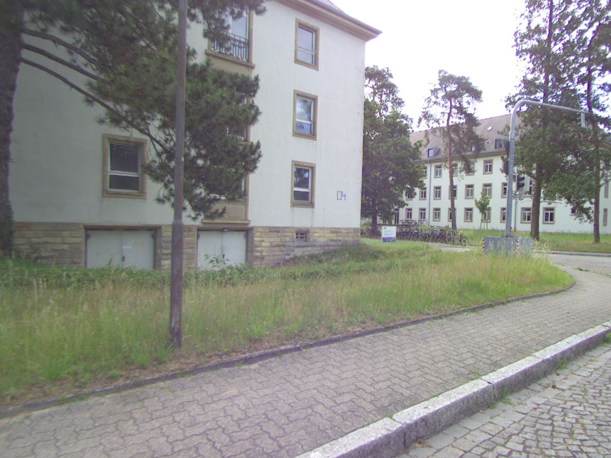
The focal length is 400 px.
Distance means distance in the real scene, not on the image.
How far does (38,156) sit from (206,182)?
8052 mm

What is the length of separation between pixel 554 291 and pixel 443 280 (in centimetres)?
255

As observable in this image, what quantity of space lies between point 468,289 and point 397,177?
2954 cm

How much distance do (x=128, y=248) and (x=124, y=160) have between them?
4.82 metres

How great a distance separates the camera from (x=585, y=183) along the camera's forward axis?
23.6 m

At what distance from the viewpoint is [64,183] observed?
14.5 meters

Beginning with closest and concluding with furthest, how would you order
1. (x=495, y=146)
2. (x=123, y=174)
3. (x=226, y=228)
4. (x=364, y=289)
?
(x=364, y=289), (x=123, y=174), (x=226, y=228), (x=495, y=146)

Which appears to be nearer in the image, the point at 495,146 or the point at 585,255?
the point at 585,255

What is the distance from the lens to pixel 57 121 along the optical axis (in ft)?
47.1

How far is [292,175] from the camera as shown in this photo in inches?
942

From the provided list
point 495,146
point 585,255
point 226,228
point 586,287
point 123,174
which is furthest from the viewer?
point 495,146

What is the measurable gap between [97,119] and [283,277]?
14.2ft

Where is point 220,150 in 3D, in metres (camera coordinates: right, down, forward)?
(-2.45, -2.20, 11.85)

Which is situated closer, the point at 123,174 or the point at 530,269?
the point at 530,269

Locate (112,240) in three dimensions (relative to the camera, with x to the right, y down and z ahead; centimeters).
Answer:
(-740, 42, 1585)

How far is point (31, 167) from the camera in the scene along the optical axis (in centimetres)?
1397

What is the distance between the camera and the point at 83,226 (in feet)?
49.5

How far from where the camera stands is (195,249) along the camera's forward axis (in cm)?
1736

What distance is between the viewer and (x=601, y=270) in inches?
539

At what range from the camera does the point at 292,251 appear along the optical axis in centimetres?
2032

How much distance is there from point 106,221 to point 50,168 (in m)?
2.45

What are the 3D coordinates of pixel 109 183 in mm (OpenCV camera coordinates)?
(-8792, -1972, 18487)

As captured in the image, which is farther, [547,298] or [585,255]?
[585,255]
